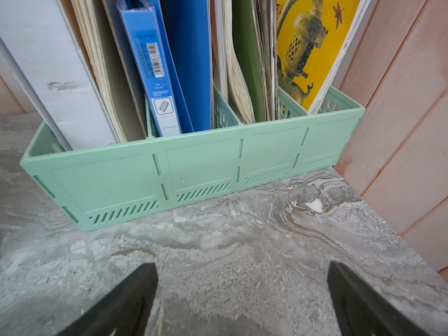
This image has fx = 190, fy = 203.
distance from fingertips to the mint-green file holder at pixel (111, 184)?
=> 145 millimetres
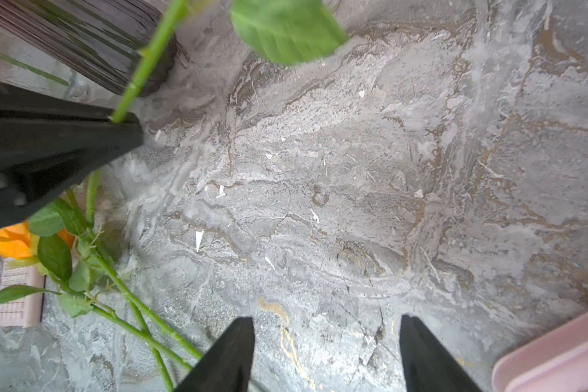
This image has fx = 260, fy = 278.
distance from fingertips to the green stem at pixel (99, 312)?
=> 336 millimetres
